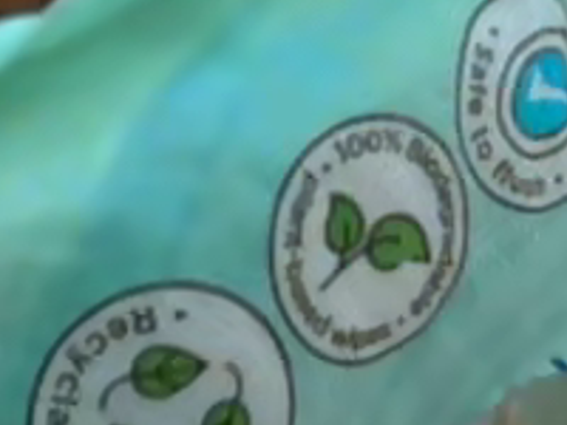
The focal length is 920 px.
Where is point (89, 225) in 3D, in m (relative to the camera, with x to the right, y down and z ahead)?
(-0.013, 0.001, 0.062)

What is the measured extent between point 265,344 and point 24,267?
17 mm

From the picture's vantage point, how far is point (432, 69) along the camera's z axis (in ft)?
0.23

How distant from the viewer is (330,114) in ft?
0.22

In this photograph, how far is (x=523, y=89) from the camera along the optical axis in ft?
0.24

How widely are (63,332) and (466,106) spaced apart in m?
0.03

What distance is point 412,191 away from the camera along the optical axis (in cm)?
6.9

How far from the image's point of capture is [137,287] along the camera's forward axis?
62mm

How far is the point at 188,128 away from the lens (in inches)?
2.53

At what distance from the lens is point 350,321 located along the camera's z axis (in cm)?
6.7

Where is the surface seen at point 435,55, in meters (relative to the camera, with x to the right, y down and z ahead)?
(0.011, -0.012, 0.070)

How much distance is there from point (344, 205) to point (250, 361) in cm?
1.3

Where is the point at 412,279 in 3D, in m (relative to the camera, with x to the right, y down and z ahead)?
(0.010, 0.005, 0.069)

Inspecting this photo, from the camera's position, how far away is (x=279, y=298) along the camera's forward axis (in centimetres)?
6.4

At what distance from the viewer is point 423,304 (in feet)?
0.23
